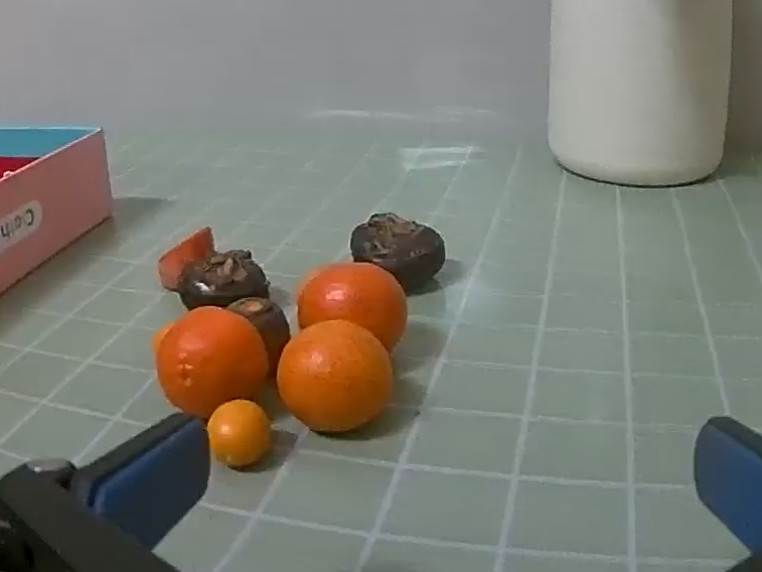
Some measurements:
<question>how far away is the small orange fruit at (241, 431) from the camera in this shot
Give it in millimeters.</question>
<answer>Its depth is about 230 mm.</answer>
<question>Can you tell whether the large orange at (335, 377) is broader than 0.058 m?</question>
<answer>No</answer>
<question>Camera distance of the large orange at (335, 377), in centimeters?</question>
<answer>24.2 cm, roughly.</answer>
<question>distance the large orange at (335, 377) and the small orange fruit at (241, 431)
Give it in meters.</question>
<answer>I get 0.036 m.</answer>
